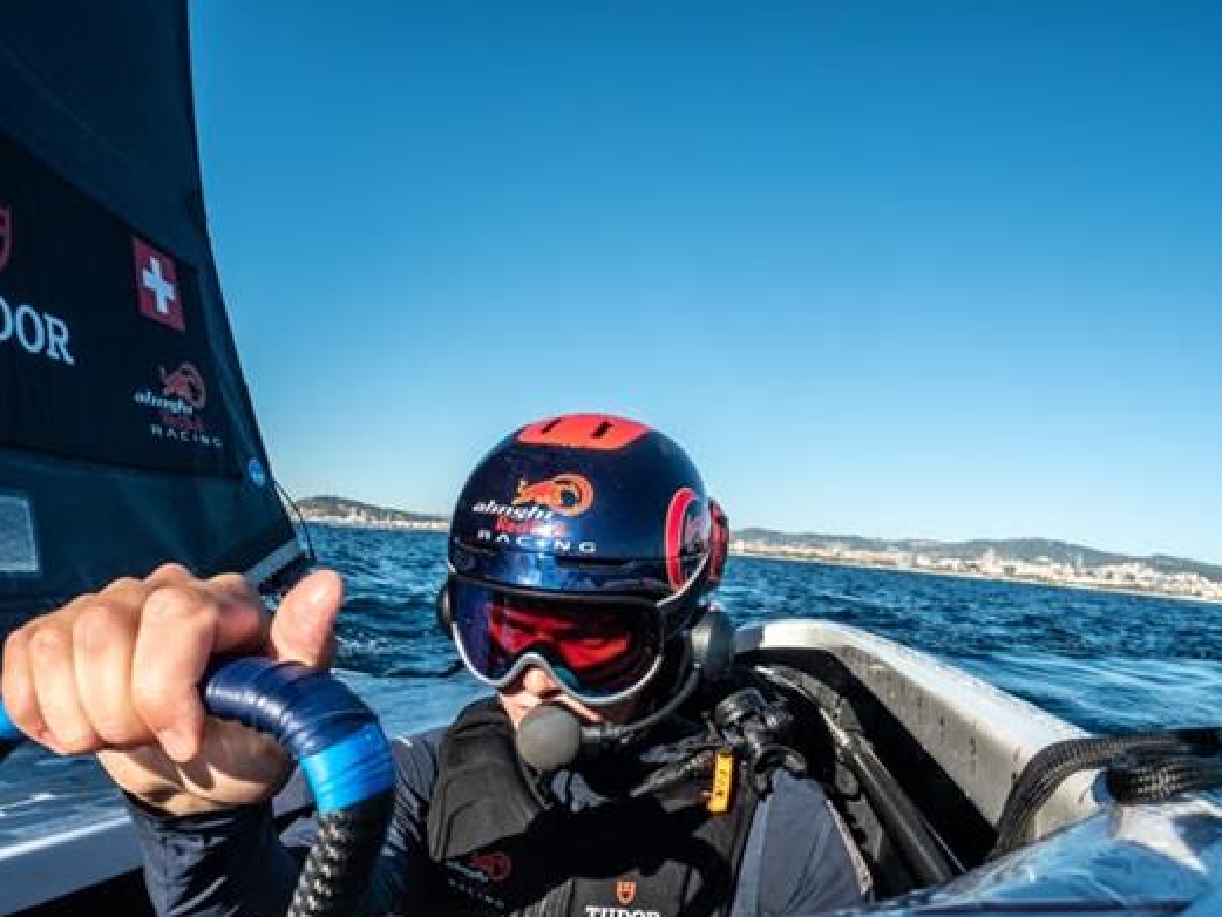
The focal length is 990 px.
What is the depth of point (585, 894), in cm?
76.6
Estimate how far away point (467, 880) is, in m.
0.810
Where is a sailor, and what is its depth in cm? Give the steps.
Pixel: (521, 765)
Endpoints: (15, 716), (789, 723)
Apparent size = sqrt((789 - 15)^2 + (723 - 716)^2) = 774 px
Real size: about 63.5 cm
Depth = focal length * real size / apparent size = 990 * 63.5 / 774 = 81.2 cm
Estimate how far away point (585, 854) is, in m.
0.792
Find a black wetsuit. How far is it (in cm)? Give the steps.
Pixel: (519, 847)
Endpoints: (146, 854), (850, 847)
Apparent size = sqrt((850 - 146)^2 + (854 - 847)^2) = 704 px
Real size: about 56.7 cm
Depth = focal length * real size / apparent size = 990 * 56.7 / 704 = 79.7 cm
